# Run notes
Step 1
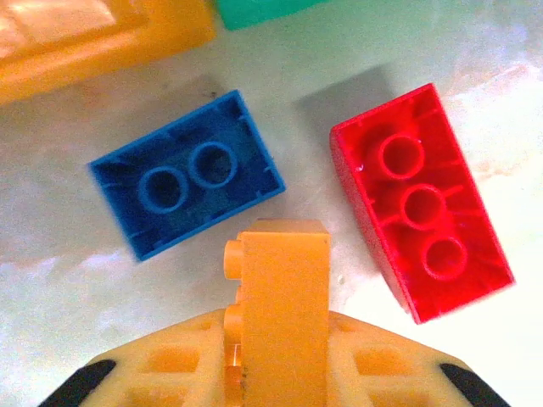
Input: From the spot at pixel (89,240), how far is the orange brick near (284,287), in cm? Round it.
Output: 8
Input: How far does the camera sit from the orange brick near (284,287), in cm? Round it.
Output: 7
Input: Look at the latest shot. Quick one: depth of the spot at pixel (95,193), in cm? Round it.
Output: 12
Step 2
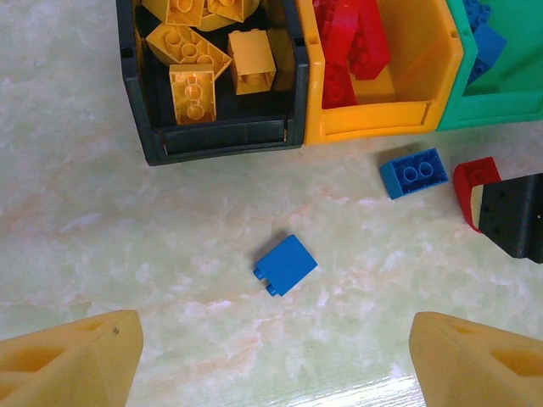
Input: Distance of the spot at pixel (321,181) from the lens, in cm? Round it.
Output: 29
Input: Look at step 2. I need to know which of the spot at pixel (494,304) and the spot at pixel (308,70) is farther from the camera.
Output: spot at pixel (494,304)
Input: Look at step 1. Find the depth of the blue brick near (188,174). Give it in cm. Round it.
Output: 10
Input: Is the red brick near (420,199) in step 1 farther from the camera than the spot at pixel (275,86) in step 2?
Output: no
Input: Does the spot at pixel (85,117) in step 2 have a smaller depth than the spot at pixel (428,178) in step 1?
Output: no
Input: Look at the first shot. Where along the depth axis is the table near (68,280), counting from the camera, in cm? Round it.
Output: 12
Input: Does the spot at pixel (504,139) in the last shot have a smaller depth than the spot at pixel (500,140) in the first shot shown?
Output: no
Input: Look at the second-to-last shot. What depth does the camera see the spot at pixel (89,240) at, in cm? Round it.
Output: 12
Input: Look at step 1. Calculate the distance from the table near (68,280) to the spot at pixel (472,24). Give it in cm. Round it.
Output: 17
